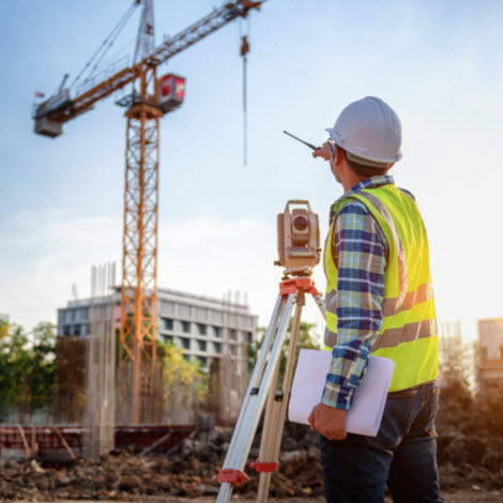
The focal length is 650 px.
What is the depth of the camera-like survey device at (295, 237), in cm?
245.5
